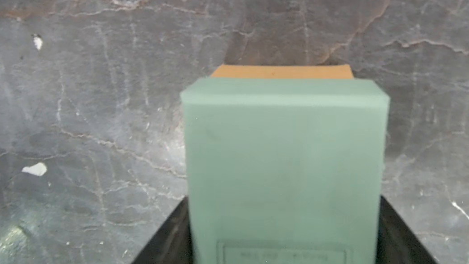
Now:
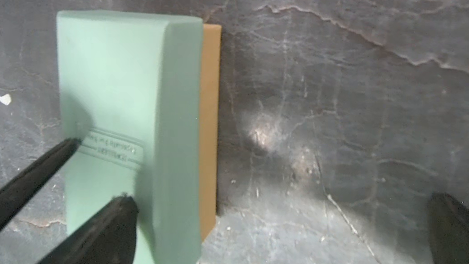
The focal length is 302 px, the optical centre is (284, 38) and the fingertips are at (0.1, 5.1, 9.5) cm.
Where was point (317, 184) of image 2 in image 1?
[443, 195]
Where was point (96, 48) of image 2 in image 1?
[257, 139]
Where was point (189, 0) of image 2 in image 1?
[305, 39]
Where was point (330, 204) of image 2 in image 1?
[454, 210]
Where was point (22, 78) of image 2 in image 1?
[64, 141]
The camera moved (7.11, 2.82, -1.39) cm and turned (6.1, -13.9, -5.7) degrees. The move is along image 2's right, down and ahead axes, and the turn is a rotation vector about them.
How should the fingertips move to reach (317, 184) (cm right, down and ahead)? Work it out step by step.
In image 1: (443, 195)
Lens distortion: small
With the camera's turn undone = (443, 195) rotated by (-6.1, 13.9, 5.7) degrees = (547, 297)
Shift in x = 547 − 317 = 230 px
Pixels from centre = 547 − 284 = 263 px
Depth = (focal length × move right − pixels from centre × move ahead) ÷ shift = (302 × 7.11 − 263 × (-1.39)) ÷ 230 = (2147.22 − (-365.57)) ÷ 230 = 2512.79 ÷ 230 = 10.9 cm
Right of the camera ≈ 1.2 cm
Down from the camera ≈ 4.9 cm
From the fingertips = (right, down, depth) − fingertips = (1.2, 4.9, 10.9) − (0.1, 5.1, 9.5) = (1.1, -0.2, 1.4) cm
Would the fingertips close on that exact spot? maybe
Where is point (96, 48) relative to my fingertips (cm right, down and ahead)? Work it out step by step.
In image 1: (257, 139)
Lens distortion: small
With the camera's turn undone = (257, 139) rotated by (-6.1, 13.9, 5.7) degrees = (319, 177)
Shift in x = 319 − 96 = 223 px
Pixels from centre = 319 − 284 = 35 px
Depth = (focal length × move right − pixels from centre × move ahead) ÷ shift = (302 × 7.11 − 35 × (-1.39)) ÷ 223 = (2147.22 − (-48.65)) ÷ 223 = 2195.87 ÷ 223 = 9.8 cm
Right of the camera = (x − centre x) × depth ÷ focal length = (96 − 284) × 9.8 ÷ 302 = -6.1 cm
Down from the camera = (y − centre y) × depth ÷ focal length = (48 − 38) × 9.8 ÷ 302 = 0.3 cm
From the fingertips = (right, down, depth) − fingertips = (-6.1, 0.3, 9.8) − (0.1, 5.1, 9.5) = (-6.2, -4.8, 0.3) cm
Would the fingertips close on that exact spot? no
